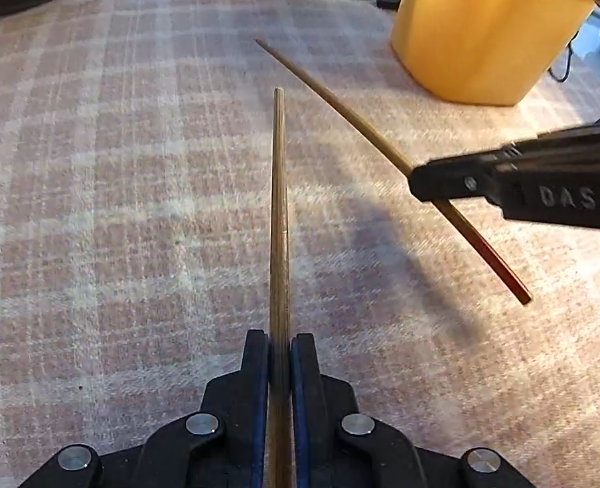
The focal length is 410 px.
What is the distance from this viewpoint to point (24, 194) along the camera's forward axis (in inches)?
6.79

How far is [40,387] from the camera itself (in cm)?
13.3

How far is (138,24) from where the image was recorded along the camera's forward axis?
10.12 inches

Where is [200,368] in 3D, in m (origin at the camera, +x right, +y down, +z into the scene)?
(-0.039, 0.050, 0.155)

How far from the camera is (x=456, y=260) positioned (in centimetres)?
20.9

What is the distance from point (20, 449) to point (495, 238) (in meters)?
0.26

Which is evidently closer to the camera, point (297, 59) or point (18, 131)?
point (18, 131)

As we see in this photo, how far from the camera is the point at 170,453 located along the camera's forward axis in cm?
6.8

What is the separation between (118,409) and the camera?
138 mm

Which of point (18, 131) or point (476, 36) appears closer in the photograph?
point (18, 131)

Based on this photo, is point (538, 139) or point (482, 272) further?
point (482, 272)

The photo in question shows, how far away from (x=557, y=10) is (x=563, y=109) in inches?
6.58

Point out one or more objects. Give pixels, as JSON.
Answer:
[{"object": "wooden chopstick", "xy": [279, 234]}]

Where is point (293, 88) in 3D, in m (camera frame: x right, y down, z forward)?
(-0.003, -0.099, 0.249)

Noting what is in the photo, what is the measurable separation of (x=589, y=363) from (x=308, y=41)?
0.29 metres

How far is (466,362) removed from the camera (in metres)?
0.18

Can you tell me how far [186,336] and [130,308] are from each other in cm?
2.7

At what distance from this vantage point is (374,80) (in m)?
0.27
